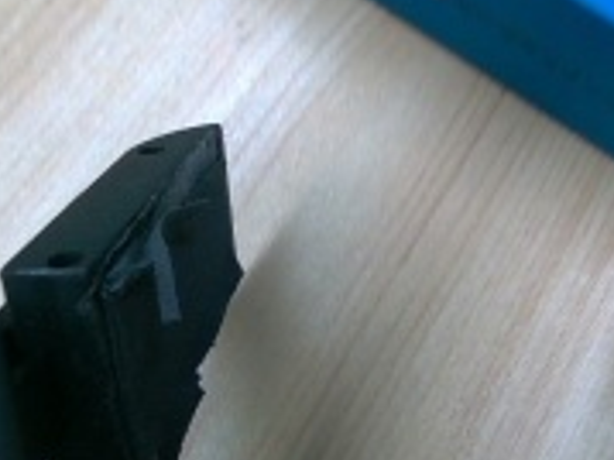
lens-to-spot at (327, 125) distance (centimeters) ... 11.7
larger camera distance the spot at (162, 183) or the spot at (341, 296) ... spot at (341, 296)
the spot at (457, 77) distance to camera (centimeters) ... 11.7
